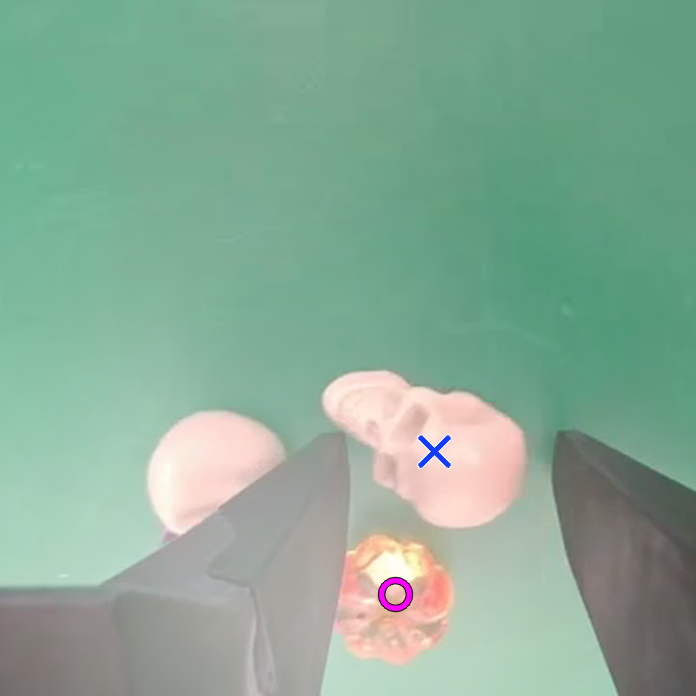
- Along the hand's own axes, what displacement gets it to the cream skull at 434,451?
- Travel 0.004 m to the left, 0.009 m up and 0.012 m back.
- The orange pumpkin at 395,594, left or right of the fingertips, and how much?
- Around 0.010 m to the left.
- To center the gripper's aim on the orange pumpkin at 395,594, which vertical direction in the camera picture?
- Move the hand down.
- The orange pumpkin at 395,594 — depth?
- It's roughly 0.107 m from the lens.
